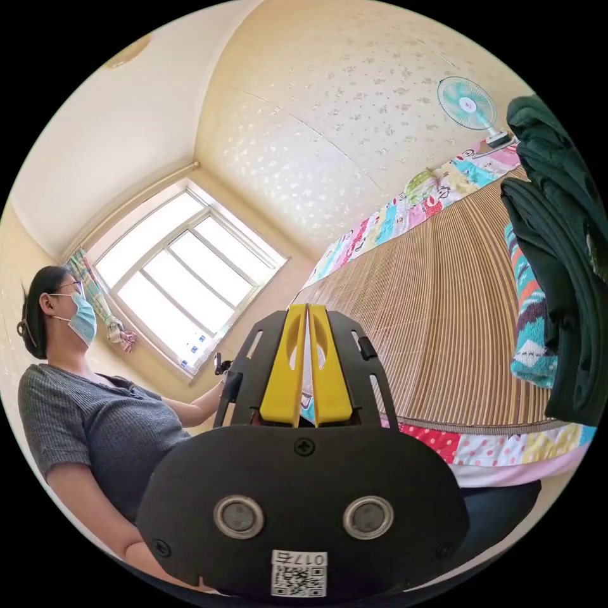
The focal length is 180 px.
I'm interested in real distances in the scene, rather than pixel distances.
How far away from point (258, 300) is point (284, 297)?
0.270 m

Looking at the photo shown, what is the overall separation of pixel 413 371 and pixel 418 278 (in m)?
0.268

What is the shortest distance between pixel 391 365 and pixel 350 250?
952mm

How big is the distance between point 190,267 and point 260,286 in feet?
2.680

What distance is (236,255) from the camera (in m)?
1.942

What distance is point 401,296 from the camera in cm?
42.7

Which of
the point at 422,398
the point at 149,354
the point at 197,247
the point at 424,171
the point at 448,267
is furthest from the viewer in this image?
the point at 197,247

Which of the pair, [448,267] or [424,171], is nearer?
[448,267]

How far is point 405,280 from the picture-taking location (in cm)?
45.4

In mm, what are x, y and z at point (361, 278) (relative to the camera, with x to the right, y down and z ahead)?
(232, -129, 695)

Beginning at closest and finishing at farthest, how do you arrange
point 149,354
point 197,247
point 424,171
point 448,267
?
point 448,267
point 424,171
point 149,354
point 197,247

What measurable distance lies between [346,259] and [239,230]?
152.8 cm

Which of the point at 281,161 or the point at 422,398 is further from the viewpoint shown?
the point at 281,161

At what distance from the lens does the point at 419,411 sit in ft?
0.676

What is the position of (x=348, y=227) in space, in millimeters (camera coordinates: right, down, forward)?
(399, -769, 1511)

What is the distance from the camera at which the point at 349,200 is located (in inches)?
51.17

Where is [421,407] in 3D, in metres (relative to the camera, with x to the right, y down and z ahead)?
(0.174, 0.144, 0.209)

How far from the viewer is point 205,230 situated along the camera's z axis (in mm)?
1839

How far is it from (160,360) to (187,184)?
2141mm

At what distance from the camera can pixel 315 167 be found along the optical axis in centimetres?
120.2

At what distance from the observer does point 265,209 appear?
1816 mm

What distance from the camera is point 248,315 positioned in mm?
1676
